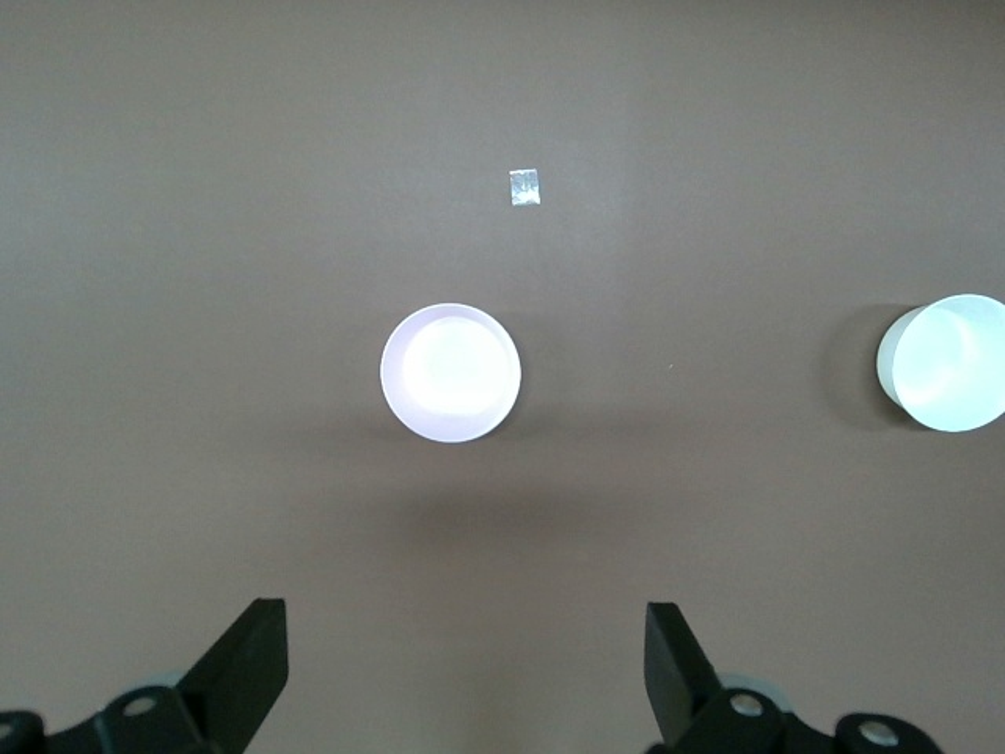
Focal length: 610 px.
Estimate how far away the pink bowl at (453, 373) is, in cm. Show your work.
Actual span ≈ 12.8 cm
Opposite edges: (400, 323), (500, 423)
Span in the image = √((500 - 400)² + (423 - 323)²) = 141 px
Distance from the camera = focal length · actual span / span in the image = 610 · 12.8 / 141 = 55.4 cm
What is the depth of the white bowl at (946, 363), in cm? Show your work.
Actual span ≈ 11.9 cm
Opposite edges: (939, 300), (939, 431)
Span in the image = 431 - 300 = 131 px
Distance from the camera = focal length · actual span / span in the image = 610 · 11.9 / 131 = 55.4 cm
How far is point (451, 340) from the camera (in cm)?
55.6
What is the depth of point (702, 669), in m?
0.117
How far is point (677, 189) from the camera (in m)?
0.534
